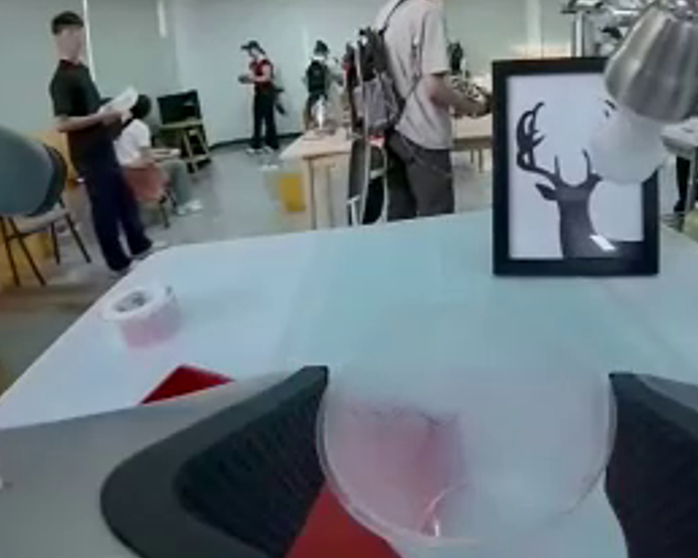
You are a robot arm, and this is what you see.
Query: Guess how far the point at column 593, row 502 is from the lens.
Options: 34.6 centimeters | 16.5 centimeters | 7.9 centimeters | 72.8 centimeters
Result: 16.5 centimeters
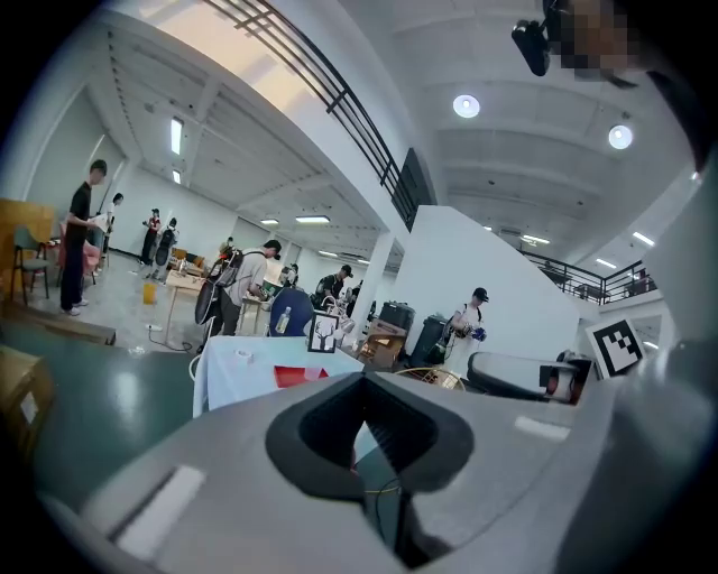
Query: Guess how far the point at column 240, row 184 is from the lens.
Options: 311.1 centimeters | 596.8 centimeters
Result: 311.1 centimeters
